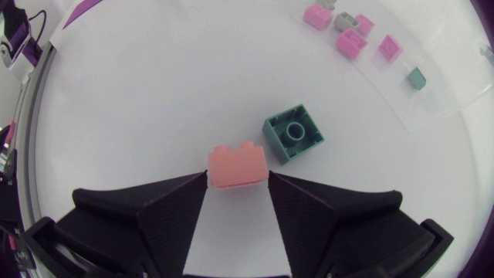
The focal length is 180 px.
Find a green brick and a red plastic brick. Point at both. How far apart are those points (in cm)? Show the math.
Green brick: pixel (290, 130), depth ≈ 12.2 cm
Red plastic brick: pixel (237, 165), depth ≈ 9.6 cm
Difference across the image ≈ 4.2 cm
Depth difference = 12.2 - 9.6 = 2.6 cm
Distance = √(difference across the image² + depth difference²) = √(4.2² + 2.6²) = 4.9 cm
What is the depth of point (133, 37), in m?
0.183
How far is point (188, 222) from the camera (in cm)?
8.8
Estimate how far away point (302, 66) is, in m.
0.165
